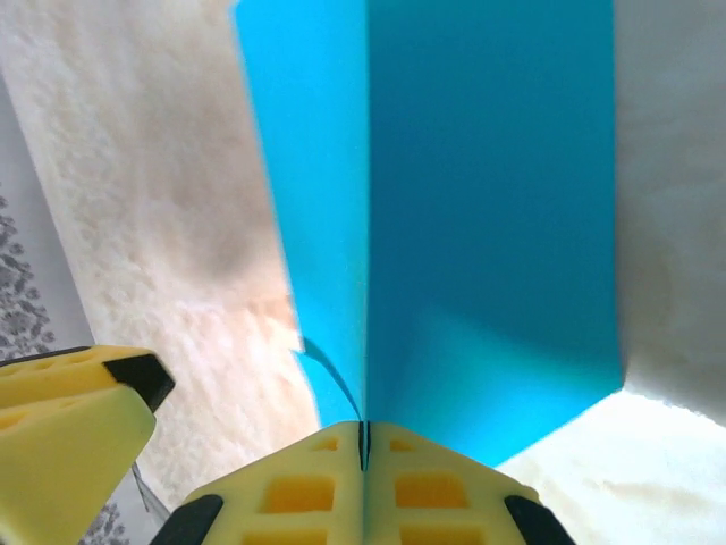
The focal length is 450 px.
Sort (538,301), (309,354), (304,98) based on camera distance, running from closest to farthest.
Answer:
(538,301) → (304,98) → (309,354)

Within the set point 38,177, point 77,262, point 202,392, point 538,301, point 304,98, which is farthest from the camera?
point 38,177

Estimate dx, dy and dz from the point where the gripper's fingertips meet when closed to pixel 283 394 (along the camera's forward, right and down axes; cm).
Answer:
(12.1, -3.9, 2.1)

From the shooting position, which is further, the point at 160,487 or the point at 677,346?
the point at 160,487

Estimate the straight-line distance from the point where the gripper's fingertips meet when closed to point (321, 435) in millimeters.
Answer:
14

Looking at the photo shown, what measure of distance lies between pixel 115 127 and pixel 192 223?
0.105 meters

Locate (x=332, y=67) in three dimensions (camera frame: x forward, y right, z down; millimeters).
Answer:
(125, -9, -59)

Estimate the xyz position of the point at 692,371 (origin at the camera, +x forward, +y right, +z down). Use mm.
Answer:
(84, 63, 18)

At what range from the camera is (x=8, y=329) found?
54.6 cm

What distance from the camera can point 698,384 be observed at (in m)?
0.084

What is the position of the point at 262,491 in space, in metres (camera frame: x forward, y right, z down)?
(0.067, -0.015, 0.032)

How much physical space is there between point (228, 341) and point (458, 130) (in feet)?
0.602

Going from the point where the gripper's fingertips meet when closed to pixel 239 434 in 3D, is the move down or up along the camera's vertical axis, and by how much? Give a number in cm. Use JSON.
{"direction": "down", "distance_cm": 6.2}

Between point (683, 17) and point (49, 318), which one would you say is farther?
point (49, 318)

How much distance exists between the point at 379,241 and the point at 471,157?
0.121ft

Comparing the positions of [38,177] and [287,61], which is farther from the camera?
[38,177]

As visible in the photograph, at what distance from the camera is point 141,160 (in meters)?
0.262

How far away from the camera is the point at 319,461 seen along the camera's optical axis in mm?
74

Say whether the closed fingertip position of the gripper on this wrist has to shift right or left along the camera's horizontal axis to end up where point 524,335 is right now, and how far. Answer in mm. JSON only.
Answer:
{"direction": "right", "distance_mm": 38}

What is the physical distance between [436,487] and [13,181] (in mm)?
670

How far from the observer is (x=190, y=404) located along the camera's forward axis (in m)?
0.334

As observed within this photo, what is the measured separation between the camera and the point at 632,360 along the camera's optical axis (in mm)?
91

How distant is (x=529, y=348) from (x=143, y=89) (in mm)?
229

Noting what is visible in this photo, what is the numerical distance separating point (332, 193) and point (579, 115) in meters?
0.076

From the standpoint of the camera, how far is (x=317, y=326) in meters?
0.174

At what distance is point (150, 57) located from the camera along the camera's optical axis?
214 mm

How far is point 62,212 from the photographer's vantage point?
478mm
